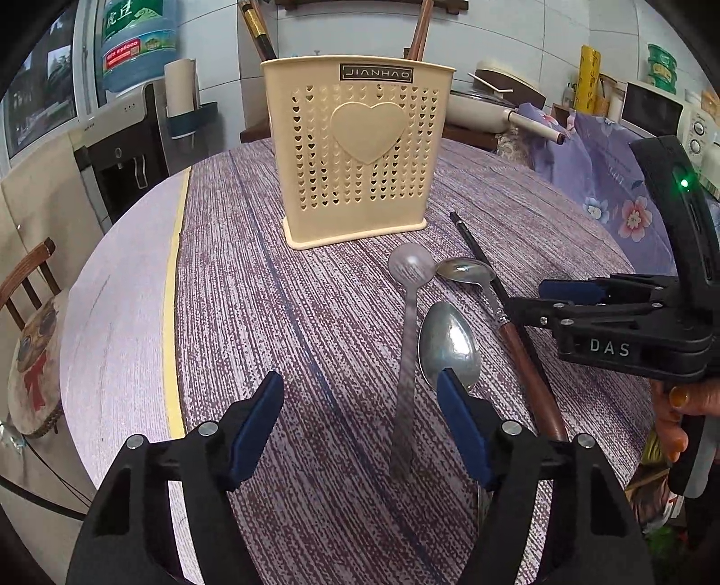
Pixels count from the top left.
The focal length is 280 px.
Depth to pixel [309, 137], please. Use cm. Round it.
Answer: Maybe 16 centimetres.
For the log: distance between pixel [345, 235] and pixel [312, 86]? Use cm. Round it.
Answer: Somewhere around 13 centimetres.
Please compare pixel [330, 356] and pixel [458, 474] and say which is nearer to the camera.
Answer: That would be pixel [458, 474].
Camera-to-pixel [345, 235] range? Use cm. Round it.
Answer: 23 centimetres from the camera.
